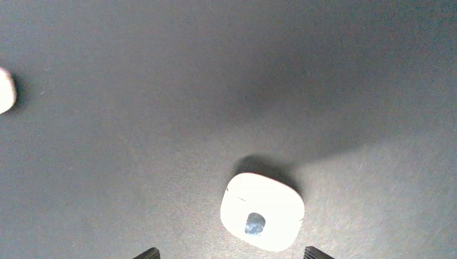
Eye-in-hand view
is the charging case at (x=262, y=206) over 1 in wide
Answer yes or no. yes
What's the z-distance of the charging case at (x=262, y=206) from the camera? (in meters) about 0.148 m
